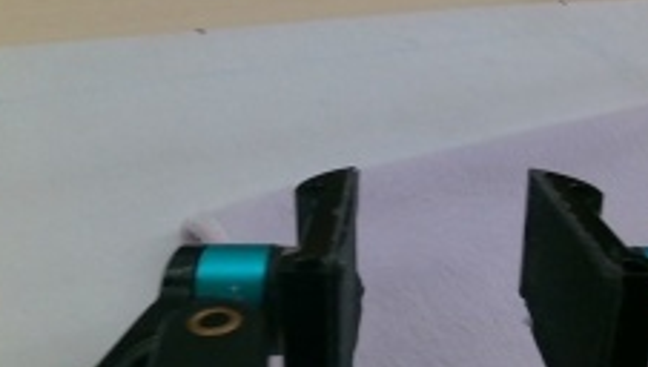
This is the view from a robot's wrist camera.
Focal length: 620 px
depth to the spot at pixel x=451, y=279: 190mm
nearer to lens (the spot at pixel x=4, y=245 / the spot at pixel x=549, y=78): The spot at pixel x=4, y=245
the spot at pixel x=18, y=50 z distance from camera: 217mm
which nearer the spot at pixel x=96, y=356 vs the spot at pixel x=374, y=133: The spot at pixel x=96, y=356
the spot at pixel x=382, y=55 observed depth: 261mm
3D distance between the spot at pixel x=4, y=245 and the spot at pixel x=18, y=50: 80mm
